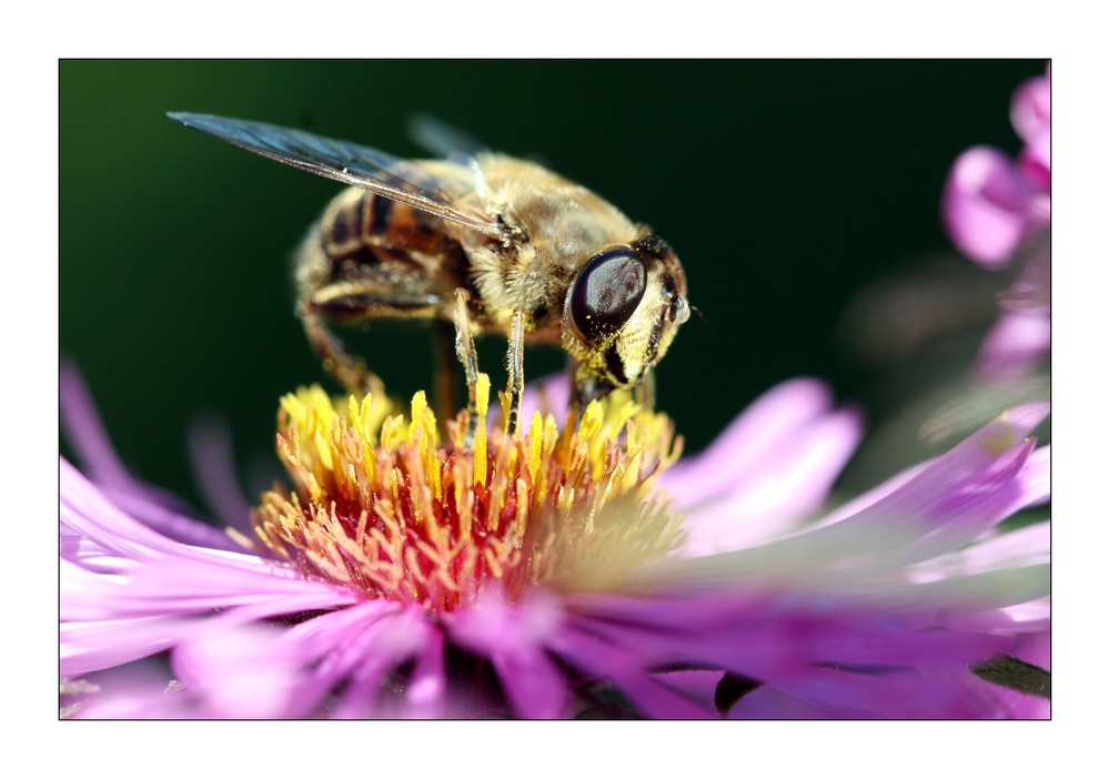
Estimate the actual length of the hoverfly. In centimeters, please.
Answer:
My estimate is 1.5 centimetres.
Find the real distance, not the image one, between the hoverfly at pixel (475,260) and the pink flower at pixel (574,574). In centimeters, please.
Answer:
0.9 centimetres
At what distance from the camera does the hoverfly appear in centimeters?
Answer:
Depth: 5.4 centimetres.
